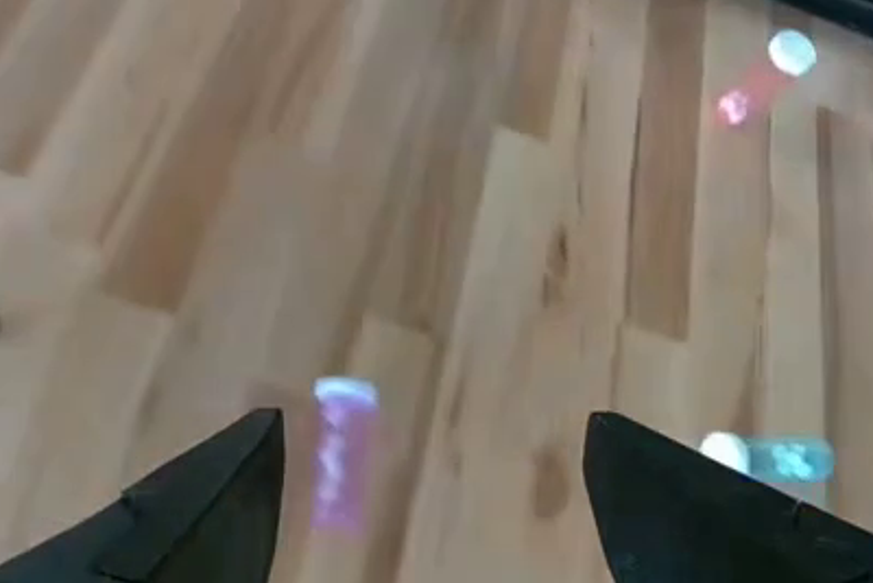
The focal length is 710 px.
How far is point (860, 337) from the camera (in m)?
0.422
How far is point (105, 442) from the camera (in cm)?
30.6
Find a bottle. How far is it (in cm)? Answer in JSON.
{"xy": [343, 444], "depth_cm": 32.6}
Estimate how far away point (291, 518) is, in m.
0.311
